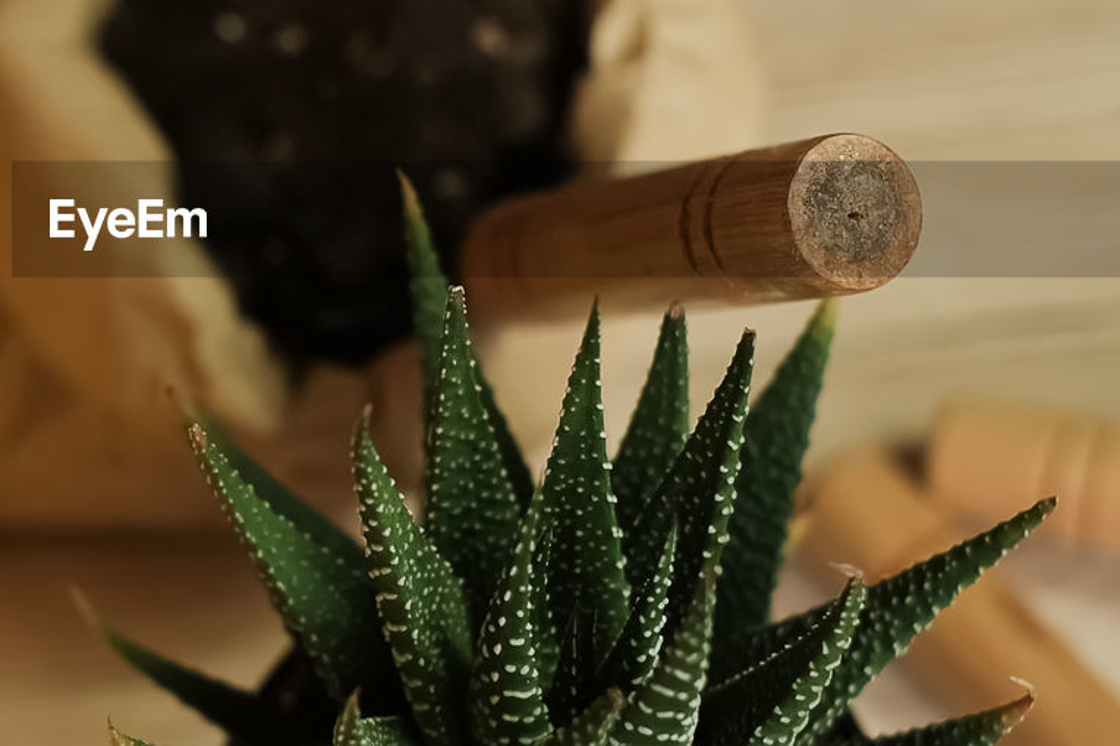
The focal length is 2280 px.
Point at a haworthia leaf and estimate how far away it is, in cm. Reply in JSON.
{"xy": [581, 538], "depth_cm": 32.1}
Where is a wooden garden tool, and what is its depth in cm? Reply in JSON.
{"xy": [702, 232], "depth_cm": 29.9}
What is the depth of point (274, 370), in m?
0.442
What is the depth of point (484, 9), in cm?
46.6
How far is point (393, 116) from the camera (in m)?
0.453
